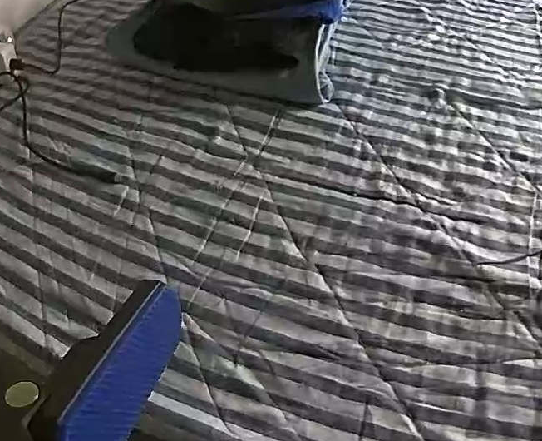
the spot at pixel column 346, row 39 camera distance: 22.5 in
measured depth of the spot at pixel column 25, row 126: 19.9 in
the spot at pixel column 500, row 187 depth (from camera): 16.2 in
